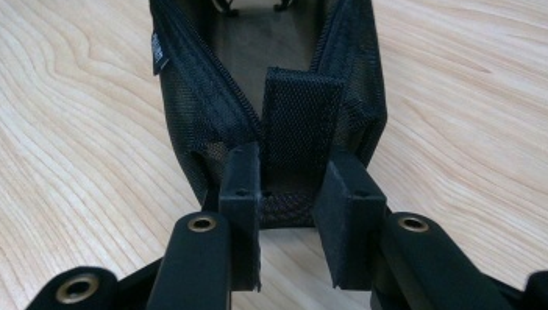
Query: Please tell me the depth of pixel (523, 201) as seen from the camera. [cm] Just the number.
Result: 16.1
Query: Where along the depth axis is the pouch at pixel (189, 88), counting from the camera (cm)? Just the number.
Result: 9.5
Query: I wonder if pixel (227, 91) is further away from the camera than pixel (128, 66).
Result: no
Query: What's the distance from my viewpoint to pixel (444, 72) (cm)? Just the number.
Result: 21.9
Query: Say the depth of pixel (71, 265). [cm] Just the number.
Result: 14.4
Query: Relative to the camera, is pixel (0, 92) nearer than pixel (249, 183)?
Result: no
